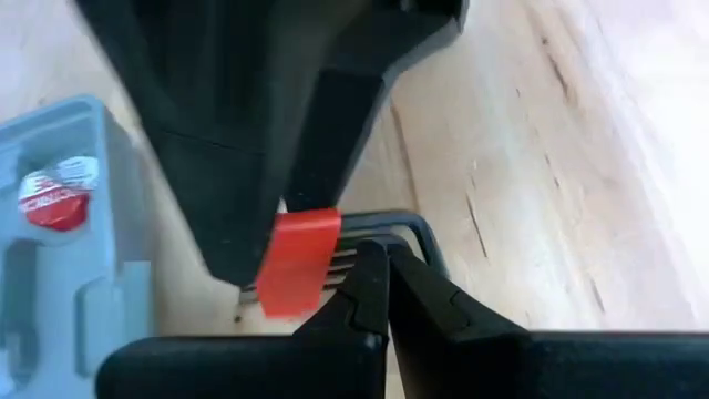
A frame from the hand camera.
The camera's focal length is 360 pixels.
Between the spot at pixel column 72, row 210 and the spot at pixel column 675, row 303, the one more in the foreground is the spot at pixel column 675, row 303.
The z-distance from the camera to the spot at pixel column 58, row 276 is 5.1 inches.
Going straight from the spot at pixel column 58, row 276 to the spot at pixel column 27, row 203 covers 1.3 inches.
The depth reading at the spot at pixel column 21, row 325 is 4.8 inches.
